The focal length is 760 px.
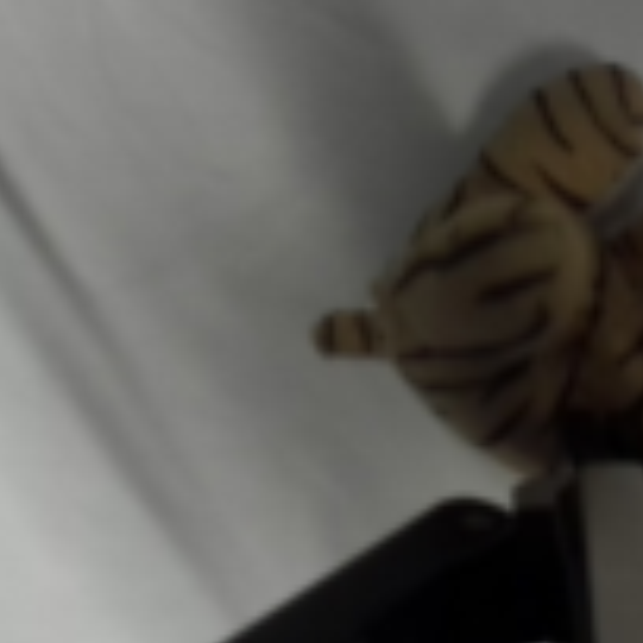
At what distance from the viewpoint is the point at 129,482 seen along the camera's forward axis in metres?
0.229

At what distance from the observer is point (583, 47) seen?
186 millimetres

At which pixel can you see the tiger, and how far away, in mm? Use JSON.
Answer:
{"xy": [576, 305], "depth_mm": 149}

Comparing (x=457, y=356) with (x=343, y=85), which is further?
(x=343, y=85)

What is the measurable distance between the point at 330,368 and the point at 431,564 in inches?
4.61

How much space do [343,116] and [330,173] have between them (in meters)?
0.015

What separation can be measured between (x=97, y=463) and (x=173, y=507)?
2.4cm

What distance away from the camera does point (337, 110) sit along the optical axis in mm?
198

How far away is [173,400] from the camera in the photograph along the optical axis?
0.725ft

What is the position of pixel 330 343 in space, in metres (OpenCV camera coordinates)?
(0.003, 0.006, 0.206)

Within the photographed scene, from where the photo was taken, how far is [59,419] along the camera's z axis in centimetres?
22.6

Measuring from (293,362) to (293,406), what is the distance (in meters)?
0.013

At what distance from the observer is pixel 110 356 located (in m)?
0.220

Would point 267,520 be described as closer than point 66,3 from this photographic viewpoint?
No

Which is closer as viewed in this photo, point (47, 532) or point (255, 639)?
point (255, 639)

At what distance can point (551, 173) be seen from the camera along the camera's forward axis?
0.578 ft

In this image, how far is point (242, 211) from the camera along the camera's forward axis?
8.13 inches

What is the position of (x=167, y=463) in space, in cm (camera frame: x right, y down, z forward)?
(-4.3, 4.1, 22.6)
